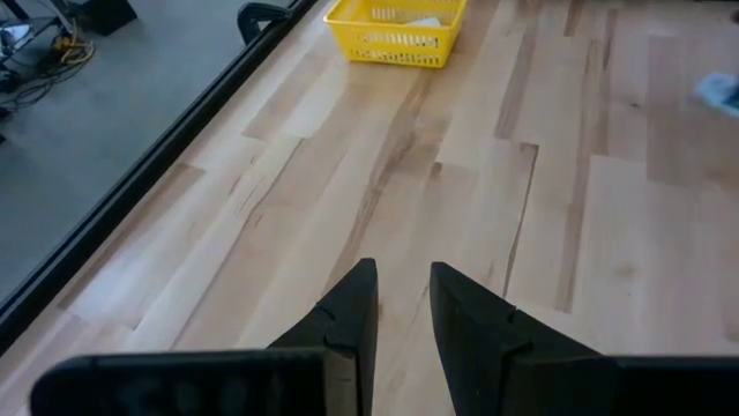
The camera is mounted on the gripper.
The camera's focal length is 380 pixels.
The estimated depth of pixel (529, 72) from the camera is 406 millimetres.
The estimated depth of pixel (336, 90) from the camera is 436 millimetres.
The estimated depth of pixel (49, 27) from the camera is 2435 millimetres.
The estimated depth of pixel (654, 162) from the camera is 315 millimetres.
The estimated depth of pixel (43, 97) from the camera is 2180 millimetres.
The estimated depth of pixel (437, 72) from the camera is 429 millimetres.
